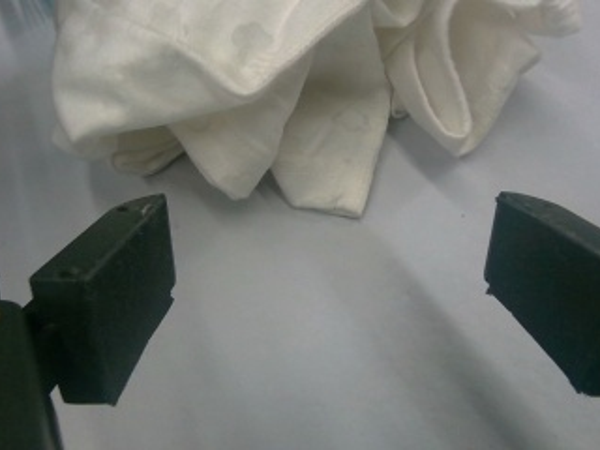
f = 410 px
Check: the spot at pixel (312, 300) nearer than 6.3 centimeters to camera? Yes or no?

No.

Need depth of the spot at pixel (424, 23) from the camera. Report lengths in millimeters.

157

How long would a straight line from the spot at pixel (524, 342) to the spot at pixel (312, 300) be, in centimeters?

7.2

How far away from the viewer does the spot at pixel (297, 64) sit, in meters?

0.146

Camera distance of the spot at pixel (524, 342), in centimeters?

12.6

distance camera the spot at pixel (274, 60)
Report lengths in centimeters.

13.1

